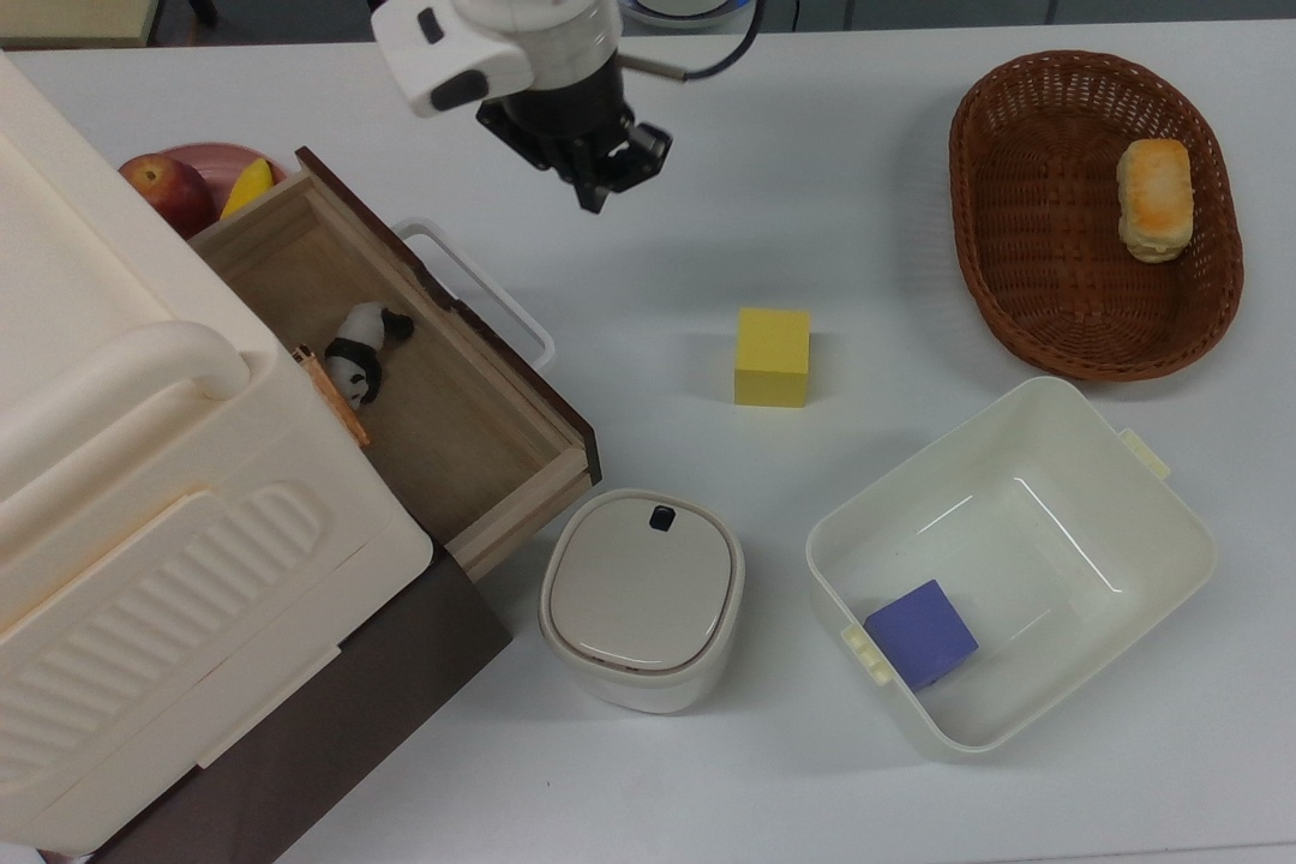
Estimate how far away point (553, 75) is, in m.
0.566
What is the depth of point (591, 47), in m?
0.562
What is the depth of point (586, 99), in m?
0.607
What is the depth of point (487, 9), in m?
0.523
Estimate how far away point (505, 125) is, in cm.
68.6
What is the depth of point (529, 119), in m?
0.617
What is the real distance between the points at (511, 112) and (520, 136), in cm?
7.8
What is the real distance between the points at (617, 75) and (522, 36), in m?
0.097
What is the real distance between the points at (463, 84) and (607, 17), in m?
0.083
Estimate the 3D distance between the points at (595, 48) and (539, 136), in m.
0.082
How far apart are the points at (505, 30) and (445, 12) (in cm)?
4.2
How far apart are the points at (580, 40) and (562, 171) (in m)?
0.173
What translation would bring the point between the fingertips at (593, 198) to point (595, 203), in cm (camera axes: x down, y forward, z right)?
0.6, -1.1, 0.4
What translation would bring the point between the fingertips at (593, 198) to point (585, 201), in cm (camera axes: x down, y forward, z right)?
0.5, -1.4, -0.4
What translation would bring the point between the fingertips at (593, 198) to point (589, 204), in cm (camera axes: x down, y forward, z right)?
0.8, -1.5, 0.0
